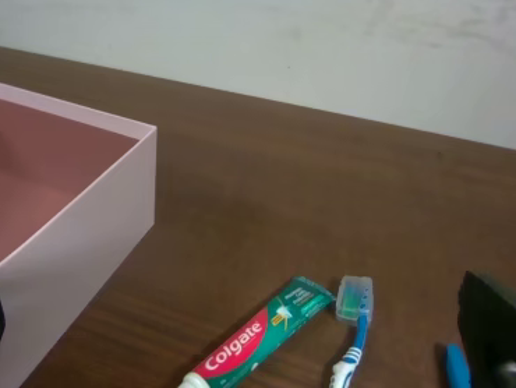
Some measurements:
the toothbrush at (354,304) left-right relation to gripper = Right
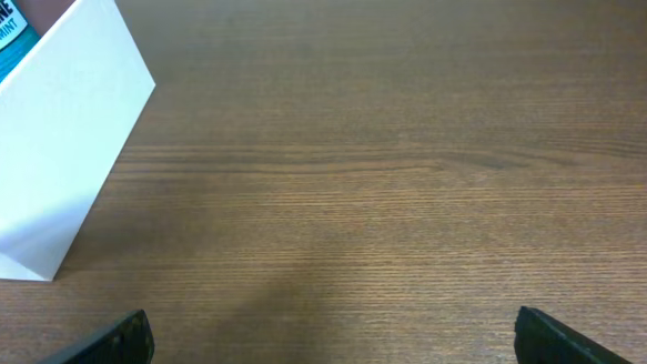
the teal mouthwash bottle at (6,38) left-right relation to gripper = Left
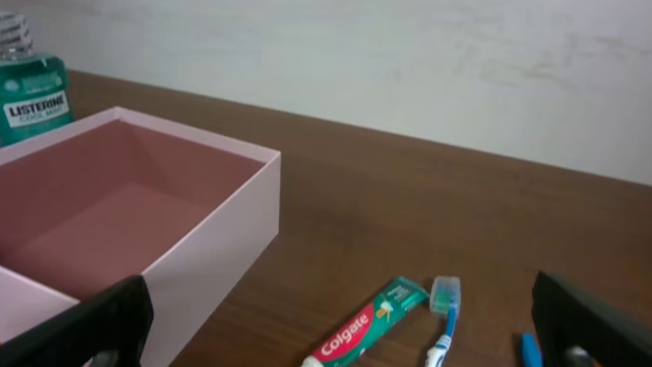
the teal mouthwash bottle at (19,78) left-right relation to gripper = Left
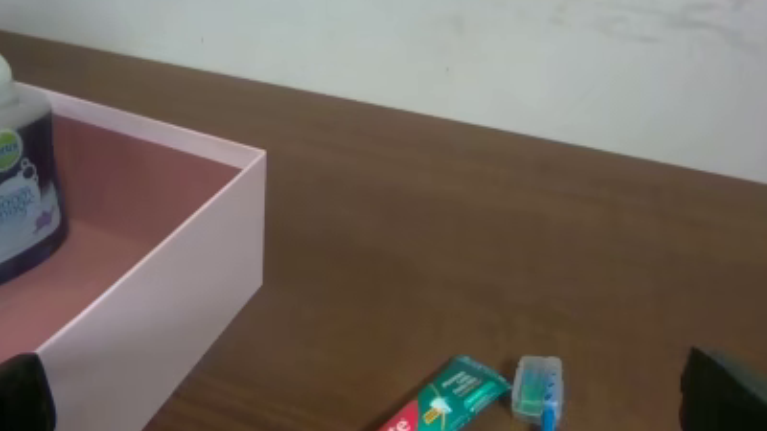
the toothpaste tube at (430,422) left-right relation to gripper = Right
